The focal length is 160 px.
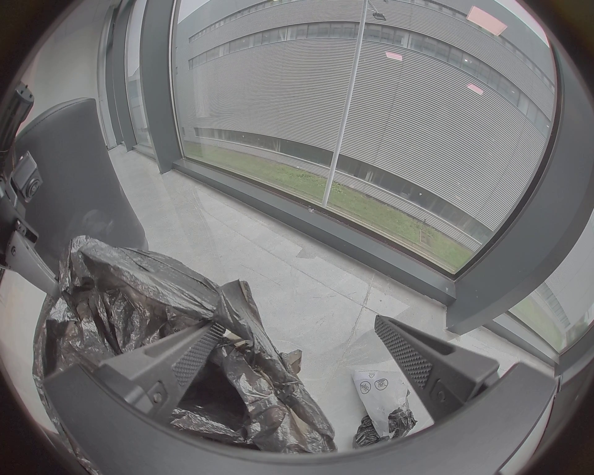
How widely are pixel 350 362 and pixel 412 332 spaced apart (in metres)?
0.294

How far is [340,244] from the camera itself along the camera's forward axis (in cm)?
44.9

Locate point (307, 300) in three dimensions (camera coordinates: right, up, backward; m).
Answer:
(0.022, -0.142, -0.356)

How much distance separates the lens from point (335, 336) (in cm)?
30.4

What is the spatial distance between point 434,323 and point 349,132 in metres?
0.545

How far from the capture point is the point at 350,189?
0.424 metres

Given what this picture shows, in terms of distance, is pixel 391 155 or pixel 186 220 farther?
pixel 186 220

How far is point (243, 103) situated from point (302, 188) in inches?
13.79

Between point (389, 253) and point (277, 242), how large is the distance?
31.9 cm

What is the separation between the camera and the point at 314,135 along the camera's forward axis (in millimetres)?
383

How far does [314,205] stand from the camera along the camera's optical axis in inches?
20.19

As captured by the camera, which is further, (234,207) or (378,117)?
(234,207)

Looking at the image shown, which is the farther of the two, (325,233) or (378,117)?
(325,233)

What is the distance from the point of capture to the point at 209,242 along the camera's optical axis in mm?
433

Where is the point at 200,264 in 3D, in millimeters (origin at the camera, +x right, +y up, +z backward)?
(-255, -67, -378)

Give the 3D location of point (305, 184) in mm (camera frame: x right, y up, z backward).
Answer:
(26, 171, -492)

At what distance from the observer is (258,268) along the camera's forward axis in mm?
396

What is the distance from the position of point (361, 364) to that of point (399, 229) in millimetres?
354

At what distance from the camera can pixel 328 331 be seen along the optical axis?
31.2 cm

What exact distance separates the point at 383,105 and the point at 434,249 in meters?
0.395

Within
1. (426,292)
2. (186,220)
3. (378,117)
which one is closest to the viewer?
(378,117)

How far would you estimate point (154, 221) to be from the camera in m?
0.465

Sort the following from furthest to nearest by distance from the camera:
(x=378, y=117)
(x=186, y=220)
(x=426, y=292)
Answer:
(x=186, y=220)
(x=426, y=292)
(x=378, y=117)
